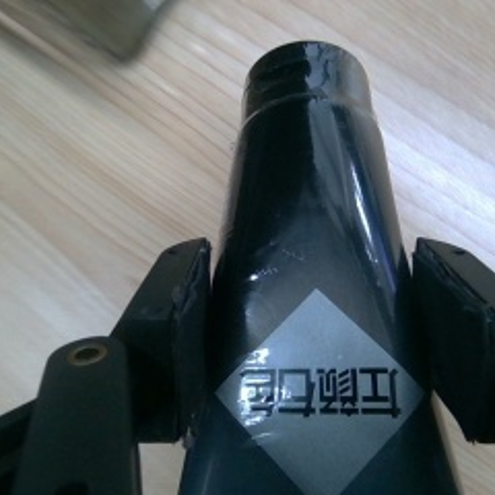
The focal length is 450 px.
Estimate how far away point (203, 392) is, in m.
0.084
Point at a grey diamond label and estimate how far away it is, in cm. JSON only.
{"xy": [320, 397], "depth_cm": 7.8}
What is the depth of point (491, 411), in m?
0.074
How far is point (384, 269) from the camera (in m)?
0.089
